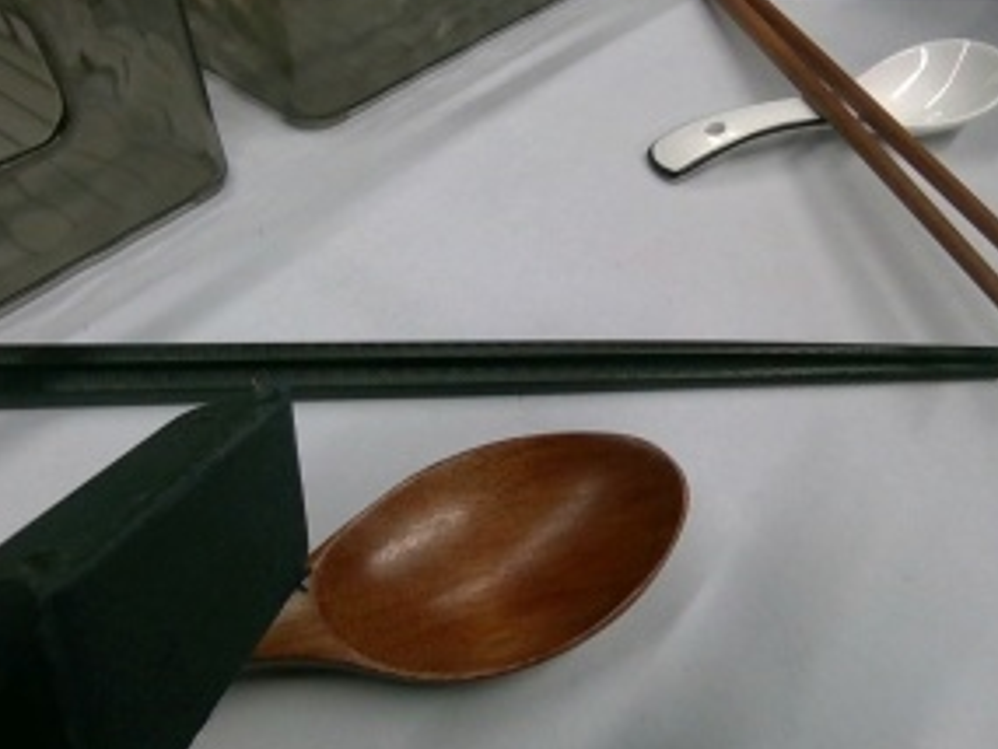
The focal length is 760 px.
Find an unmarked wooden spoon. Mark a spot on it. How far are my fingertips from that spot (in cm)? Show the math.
Where the fingertips would meet: pixel (667, 413), depth ≈ 11.4 cm
Unmarked wooden spoon: pixel (502, 554), depth ≈ 13.4 cm
Forward = object depth - fingertip depth = 13.4 - 11.4 = 2.0 cm
Right of the fingertips ≈ -2.7 cm
Down from the fingertips ≈ 2.6 cm
Straight-line distance = sqrt(forward^2 + right^2 + down^2) = sqrt(2.0^2 + (-2.7)^2 + 2.6^2) = 4.2 cm
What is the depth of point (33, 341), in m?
0.163
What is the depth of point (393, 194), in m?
0.208
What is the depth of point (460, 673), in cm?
12.2
